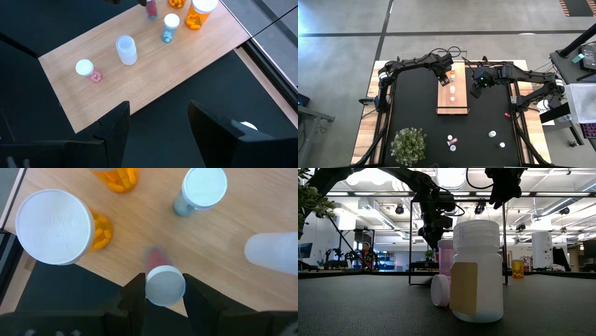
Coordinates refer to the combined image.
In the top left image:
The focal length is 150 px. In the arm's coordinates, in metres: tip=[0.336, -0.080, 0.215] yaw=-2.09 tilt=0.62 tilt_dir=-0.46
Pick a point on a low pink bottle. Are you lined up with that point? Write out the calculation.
Low pink bottle: at (87, 70)
Going straight down, the gripper lands at: (156, 119)
Offset right in the image: about -0.107 m
Offset up in the image: about 0.071 m
Image right, in the arm's axes = (cos(yaw), sin(yaw)) = (cos(-2.09), sin(-2.09)) = (-0.496, -0.868)
Image up, in the arm's axes = (-sin(yaw), cos(yaw)) = (0.868, -0.496)
Move = offset right * image right + offset up * image up = -0.107 * (-0.496, -0.868) + 0.071 * (0.868, -0.496) = (0.115, 0.058) m
Goal = tip + move = (0.336, -0.080) + (0.115, 0.058) = (0.451, -0.022) m
Length of the move = sqrt(0.115^2 + 0.058^2) = 0.129 m
Lined up (within 0.02 m)? 0.129 >= 0.02, so no
